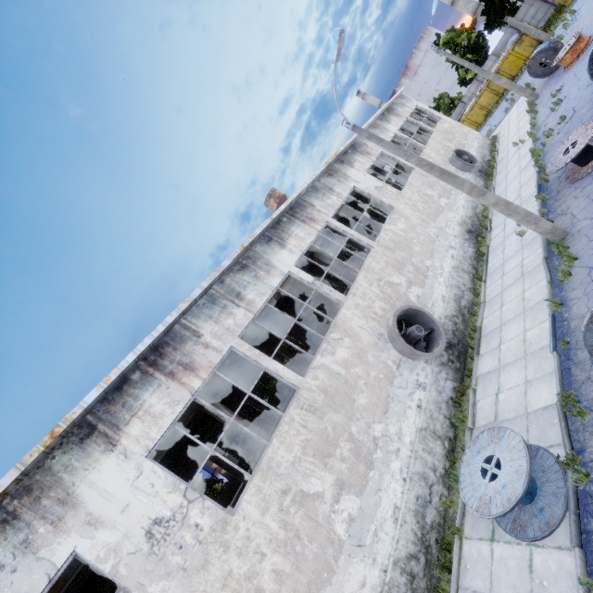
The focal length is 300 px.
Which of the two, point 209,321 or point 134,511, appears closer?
point 134,511

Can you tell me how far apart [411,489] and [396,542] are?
1399 mm

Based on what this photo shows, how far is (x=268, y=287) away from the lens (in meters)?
11.5

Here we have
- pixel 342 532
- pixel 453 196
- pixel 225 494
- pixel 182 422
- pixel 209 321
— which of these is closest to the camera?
pixel 342 532

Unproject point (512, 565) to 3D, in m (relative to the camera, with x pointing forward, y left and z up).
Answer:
(6.17, -4.50, -5.60)

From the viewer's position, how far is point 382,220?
3856cm

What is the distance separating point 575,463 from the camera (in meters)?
5.95

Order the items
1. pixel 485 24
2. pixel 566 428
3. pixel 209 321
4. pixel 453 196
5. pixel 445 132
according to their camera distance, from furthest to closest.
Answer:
1. pixel 485 24
2. pixel 445 132
3. pixel 453 196
4. pixel 209 321
5. pixel 566 428

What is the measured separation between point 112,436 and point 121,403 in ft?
2.71

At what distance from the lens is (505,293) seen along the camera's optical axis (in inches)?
473

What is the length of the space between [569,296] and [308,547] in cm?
1002

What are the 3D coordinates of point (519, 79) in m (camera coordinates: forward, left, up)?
(32.81, -24.66, 24.05)

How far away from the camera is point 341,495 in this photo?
26.6 feet

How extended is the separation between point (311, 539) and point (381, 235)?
12.7 metres

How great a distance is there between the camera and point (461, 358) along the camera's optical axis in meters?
11.9

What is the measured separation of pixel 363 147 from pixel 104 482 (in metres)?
21.7

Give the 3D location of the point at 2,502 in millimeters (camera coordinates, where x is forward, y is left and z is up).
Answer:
(6379, 6329, -4435)

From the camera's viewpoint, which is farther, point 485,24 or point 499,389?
point 485,24

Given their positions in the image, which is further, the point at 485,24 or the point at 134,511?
the point at 485,24

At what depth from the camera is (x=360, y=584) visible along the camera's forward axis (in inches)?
281

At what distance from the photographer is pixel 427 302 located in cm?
1326

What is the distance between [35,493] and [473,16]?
88498 mm

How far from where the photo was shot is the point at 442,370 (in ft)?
37.3
